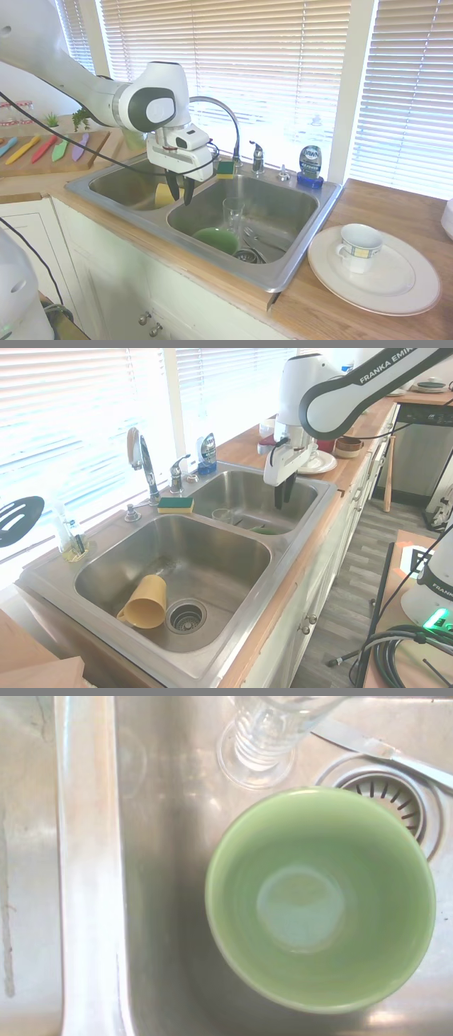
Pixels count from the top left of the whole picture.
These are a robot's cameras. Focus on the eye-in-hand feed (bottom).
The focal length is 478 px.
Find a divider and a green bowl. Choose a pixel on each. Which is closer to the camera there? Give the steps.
Divider: pixel (86, 896), depth ≈ 21.7 cm
Green bowl: pixel (318, 896), depth ≈ 40.4 cm
Comparison: 21.7 < 40.4
Closer: divider
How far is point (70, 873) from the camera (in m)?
0.218
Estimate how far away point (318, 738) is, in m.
0.434
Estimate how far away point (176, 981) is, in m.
0.326
